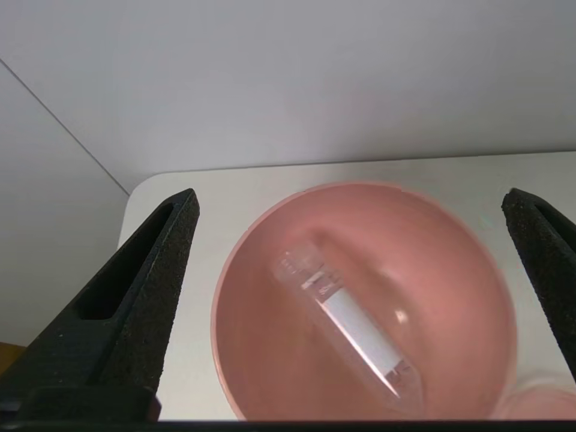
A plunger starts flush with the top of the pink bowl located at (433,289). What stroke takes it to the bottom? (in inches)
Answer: 2.6 inches
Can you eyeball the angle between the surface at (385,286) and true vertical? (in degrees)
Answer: 70°
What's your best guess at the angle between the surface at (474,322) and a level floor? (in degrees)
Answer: 71°
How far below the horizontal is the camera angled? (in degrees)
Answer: 64°
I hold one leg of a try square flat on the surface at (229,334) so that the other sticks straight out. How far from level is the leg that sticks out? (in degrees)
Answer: 15°
